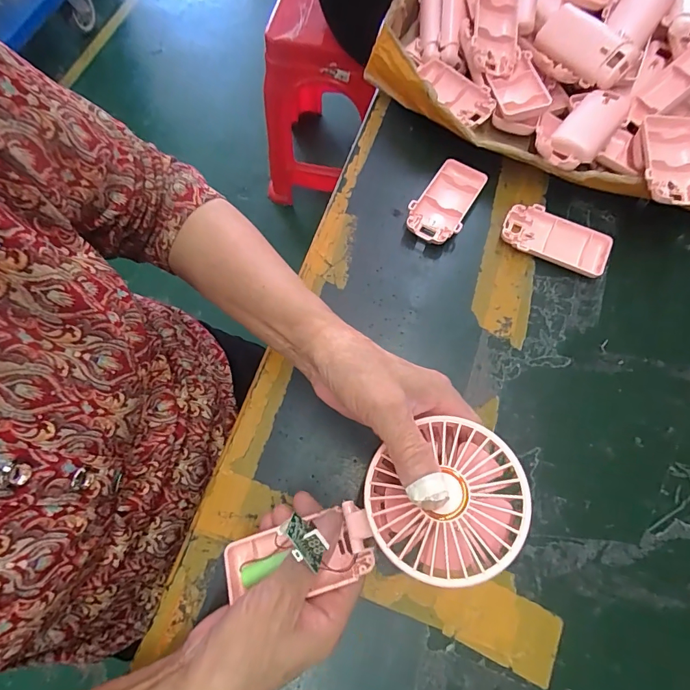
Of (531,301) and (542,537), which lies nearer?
(542,537)

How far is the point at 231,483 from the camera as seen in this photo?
32.6 centimetres

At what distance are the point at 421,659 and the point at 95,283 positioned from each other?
12.46 inches

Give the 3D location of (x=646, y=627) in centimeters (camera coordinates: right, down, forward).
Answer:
(20.8, 19.5, 29.2)

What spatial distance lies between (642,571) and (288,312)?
12.28 inches

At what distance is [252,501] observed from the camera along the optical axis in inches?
12.65

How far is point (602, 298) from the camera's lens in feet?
1.260

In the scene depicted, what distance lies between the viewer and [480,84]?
16.75 inches

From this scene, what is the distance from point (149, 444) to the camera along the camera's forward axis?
1.027 ft

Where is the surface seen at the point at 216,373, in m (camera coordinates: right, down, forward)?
(-0.135, 0.030, 0.445)

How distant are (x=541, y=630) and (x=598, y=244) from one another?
32.0 centimetres

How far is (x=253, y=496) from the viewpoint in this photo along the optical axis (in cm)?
32.3

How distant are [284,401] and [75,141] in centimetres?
22.1

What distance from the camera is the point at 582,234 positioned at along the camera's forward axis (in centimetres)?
39.5

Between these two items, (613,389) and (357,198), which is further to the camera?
(357,198)

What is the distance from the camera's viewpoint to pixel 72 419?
231 mm

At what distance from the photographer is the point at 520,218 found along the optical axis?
0.404 metres

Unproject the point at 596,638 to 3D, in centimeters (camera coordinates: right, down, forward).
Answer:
(17.2, 20.0, 28.9)

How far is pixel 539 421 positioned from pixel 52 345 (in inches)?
13.34

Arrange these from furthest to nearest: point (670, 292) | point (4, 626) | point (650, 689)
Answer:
point (670, 292) > point (650, 689) > point (4, 626)

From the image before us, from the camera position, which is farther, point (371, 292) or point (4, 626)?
point (371, 292)

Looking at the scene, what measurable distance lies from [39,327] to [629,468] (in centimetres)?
40.9

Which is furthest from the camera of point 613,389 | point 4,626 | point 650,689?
point 613,389
